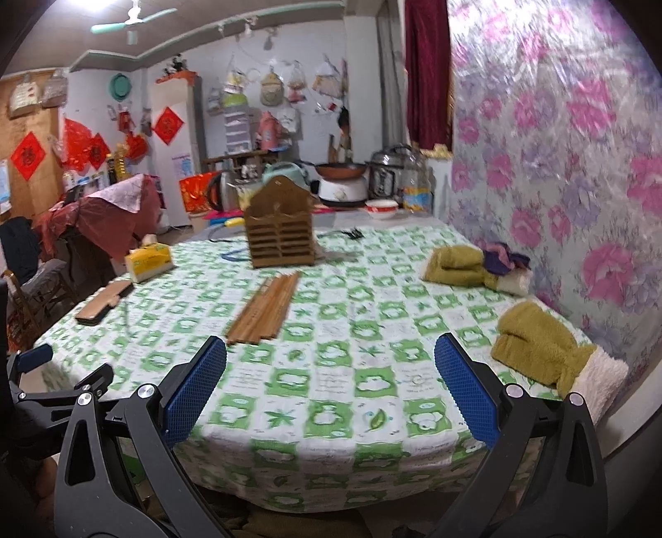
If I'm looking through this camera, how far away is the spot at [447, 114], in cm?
70 cm
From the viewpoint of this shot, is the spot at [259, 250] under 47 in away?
Yes
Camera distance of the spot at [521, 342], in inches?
9 in
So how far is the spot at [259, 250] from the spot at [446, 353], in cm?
49 cm
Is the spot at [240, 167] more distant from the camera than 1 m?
Yes
